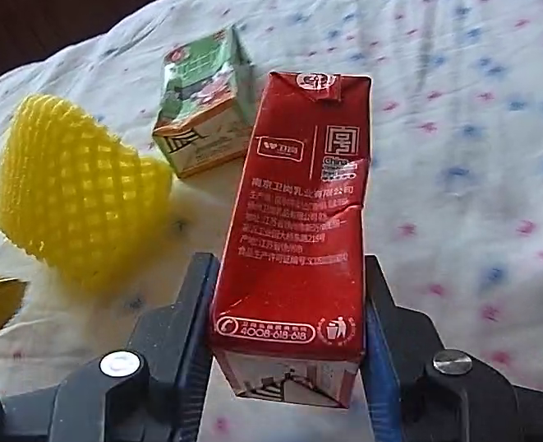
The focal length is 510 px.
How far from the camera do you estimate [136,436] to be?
0.246 feet

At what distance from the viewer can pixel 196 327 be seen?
101 millimetres

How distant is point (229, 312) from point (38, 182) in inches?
5.71

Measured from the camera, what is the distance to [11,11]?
4.326 feet

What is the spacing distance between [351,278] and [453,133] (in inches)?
4.72

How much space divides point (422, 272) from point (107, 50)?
34.1cm

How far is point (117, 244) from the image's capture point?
21.9 centimetres

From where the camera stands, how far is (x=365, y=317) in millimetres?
104

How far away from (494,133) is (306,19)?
0.540 feet

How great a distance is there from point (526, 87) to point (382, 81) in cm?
7.3

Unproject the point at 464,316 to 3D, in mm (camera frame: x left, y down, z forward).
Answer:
(-61, 32, 154)

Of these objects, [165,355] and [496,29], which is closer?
[165,355]

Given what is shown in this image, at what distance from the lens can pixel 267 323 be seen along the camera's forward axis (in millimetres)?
104

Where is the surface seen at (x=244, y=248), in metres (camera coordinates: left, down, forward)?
(0.006, 0.006, 0.116)

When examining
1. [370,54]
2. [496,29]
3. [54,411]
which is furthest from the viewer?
[370,54]

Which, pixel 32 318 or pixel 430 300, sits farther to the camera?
pixel 32 318

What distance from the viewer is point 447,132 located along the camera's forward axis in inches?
8.02

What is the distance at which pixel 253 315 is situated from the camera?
10.5 centimetres

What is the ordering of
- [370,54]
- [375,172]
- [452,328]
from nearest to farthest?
[452,328] < [375,172] < [370,54]

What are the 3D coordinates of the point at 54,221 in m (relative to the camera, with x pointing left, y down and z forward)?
(0.096, 0.003, 0.211)

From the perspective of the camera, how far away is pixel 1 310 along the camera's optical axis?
198mm

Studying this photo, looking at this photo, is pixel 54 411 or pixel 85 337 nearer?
pixel 54 411
